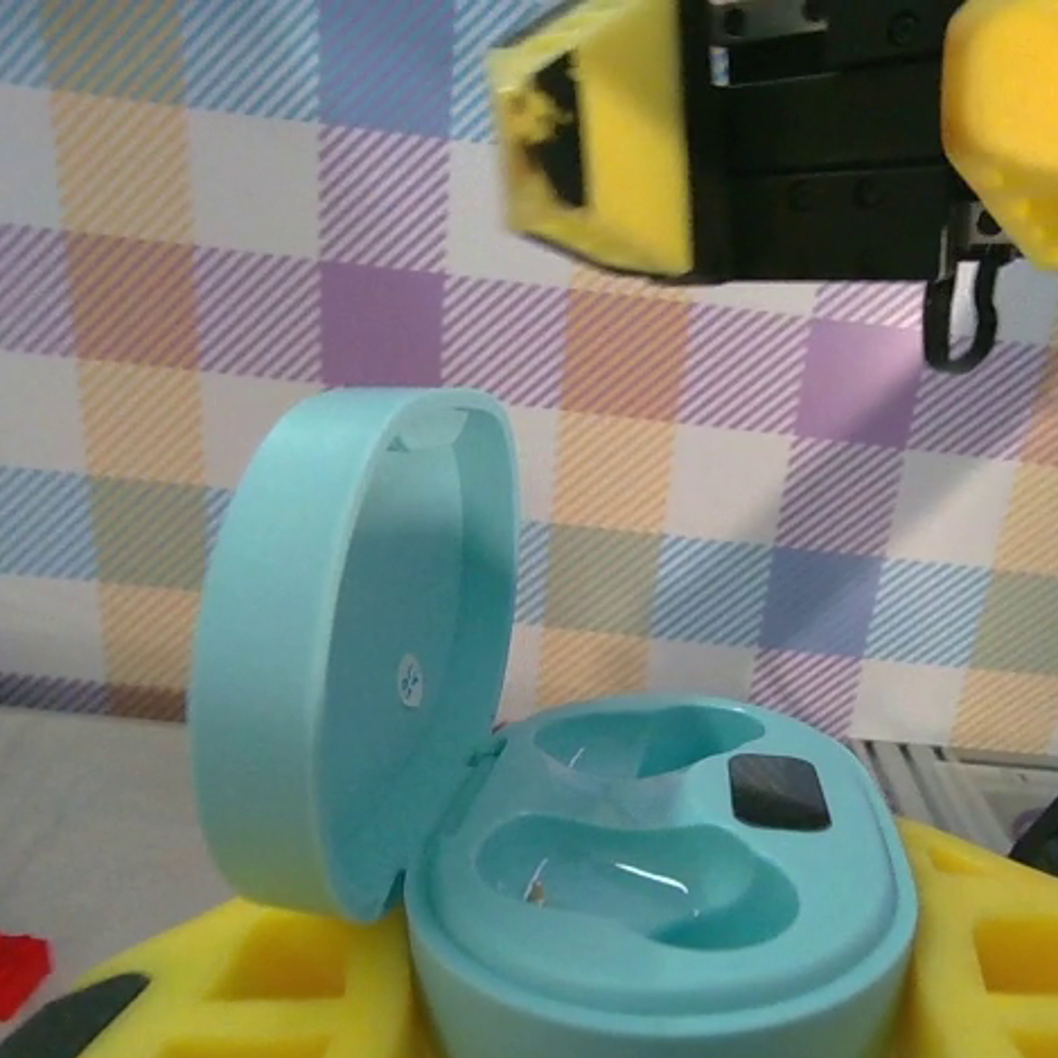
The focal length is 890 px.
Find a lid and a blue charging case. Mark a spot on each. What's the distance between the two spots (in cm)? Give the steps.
Lid: pixel (357, 610), depth ≈ 6.6 cm
Blue charging case: pixel (653, 889), depth ≈ 7.1 cm
Difference in the image plane ≈ 3.2 cm
Depth difference = 7.1 - 6.6 = 0.5 cm
Distance = √(difference in the image plane² + depth difference²) = √(3.2² + 0.5²) = 3.2 cm
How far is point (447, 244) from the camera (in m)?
0.62
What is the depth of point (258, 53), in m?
0.58
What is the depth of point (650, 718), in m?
0.10
